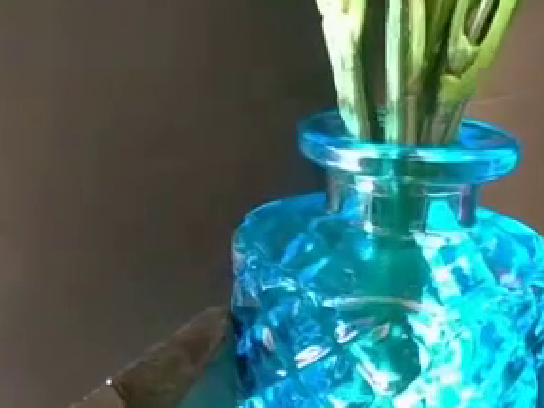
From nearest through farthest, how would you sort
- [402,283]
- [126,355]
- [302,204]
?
[402,283]
[302,204]
[126,355]

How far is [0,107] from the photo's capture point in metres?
0.174

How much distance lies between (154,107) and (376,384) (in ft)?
0.372

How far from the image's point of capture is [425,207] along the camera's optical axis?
0.087 m

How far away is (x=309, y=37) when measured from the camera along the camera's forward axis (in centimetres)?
17.1

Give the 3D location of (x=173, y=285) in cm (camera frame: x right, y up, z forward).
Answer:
(-2.7, -2.2, 17.1)

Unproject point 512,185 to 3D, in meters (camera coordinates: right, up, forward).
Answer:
(0.068, 0.005, 0.168)

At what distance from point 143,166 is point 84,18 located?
4.3 centimetres

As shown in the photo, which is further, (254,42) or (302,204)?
(254,42)

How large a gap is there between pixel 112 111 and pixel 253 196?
0.044 meters

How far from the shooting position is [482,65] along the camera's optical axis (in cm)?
8.8

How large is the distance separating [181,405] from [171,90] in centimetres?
11.6

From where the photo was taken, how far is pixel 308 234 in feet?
0.300

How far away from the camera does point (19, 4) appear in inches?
6.85

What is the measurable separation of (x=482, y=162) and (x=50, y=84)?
128 millimetres

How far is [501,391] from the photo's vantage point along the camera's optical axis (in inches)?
3.33

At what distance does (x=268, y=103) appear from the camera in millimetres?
171

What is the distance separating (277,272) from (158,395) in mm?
24

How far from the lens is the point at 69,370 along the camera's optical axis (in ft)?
0.563

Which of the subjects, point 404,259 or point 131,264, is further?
point 131,264

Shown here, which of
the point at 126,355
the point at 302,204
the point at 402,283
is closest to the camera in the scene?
the point at 402,283

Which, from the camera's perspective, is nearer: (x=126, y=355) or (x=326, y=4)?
(x=326, y=4)

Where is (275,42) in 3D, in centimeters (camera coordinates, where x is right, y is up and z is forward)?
(0.1, 4.4, 17.1)
